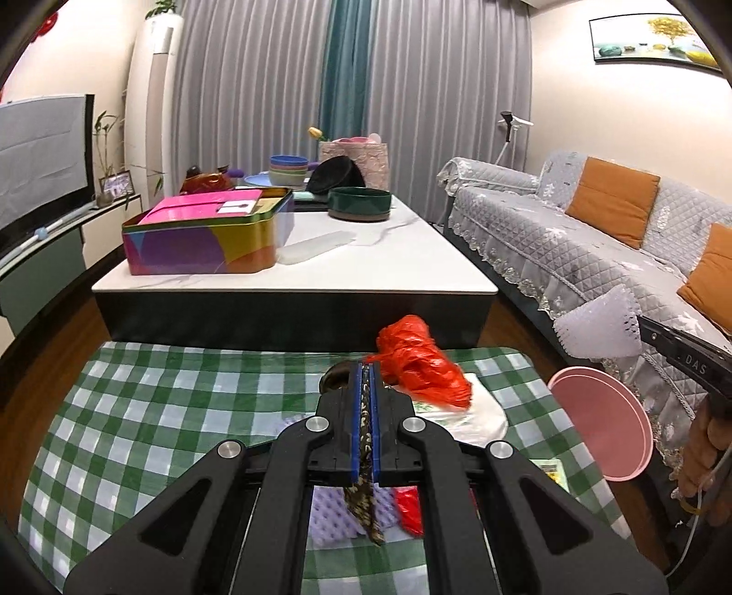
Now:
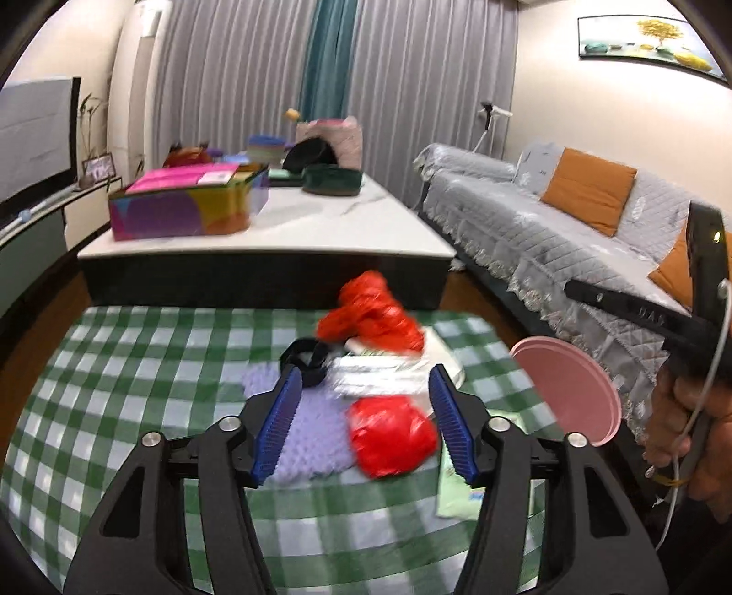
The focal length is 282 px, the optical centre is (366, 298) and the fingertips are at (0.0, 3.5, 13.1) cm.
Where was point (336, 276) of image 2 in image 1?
[372, 313]
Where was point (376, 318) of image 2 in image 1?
[420, 368]
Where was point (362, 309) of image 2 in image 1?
[404, 358]
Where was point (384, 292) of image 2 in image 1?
[427, 340]
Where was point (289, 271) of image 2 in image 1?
[321, 308]
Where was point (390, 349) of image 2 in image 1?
[435, 403]
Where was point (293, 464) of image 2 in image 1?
[336, 526]
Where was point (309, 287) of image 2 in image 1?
[343, 325]
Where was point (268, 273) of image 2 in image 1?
[299, 314]
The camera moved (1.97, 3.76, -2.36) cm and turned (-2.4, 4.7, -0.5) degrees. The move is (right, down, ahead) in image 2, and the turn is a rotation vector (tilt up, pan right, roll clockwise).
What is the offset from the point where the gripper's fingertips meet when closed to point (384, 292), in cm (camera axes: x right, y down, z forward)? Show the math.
Same point in image 1: (427, 340)
Lens distortion: small
With the camera's turn undone = (427, 340) rotated by (2.4, -4.7, 0.5) degrees = (403, 328)
Shift in y = 328 − 292 = 36 px
Pixels from centre = 328 − 298 = 30 px
Depth = (focal length × move down − pixels from centre × move ahead) / shift = (282 × 3.76 − 30 × (-2.36)) / 36 = (1060.32 − (-70.8)) / 36 = 1131.12 / 36 = 31.4 cm
Right of the camera = (x − centre x) × depth / focal length = (384 − 366) × 31.4 / 282 = 2.0 cm
Down from the camera = (y − centre y) × depth / focal length = (292 − 298) × 31.4 / 282 = -0.7 cm
Offset = (right, down, depth) − fingertips = (2.0, -0.7, 31.4) − (0.0, 3.5, 13.1) = (2.0, -4.2, 18.3) cm
Between the fingers? no
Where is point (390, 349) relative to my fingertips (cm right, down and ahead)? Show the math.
Same point in image 1: (435, 403)
Lens distortion: too large to triangulate
Estimated depth ≈ 28.2 cm
Right of the camera = (x − centre x) × depth / focal length = (390 − 366) × 28.2 / 282 = 2.4 cm
Down from the camera = (y − centre y) × depth / focal length = (349 − 298) × 28.2 / 282 = 5.1 cm
Offset = (right, down, depth) − fingertips = (2.4, 5.1, 28.2) − (0.0, 3.5, 13.1) = (2.4, 1.6, 15.1) cm
Between the fingers? no
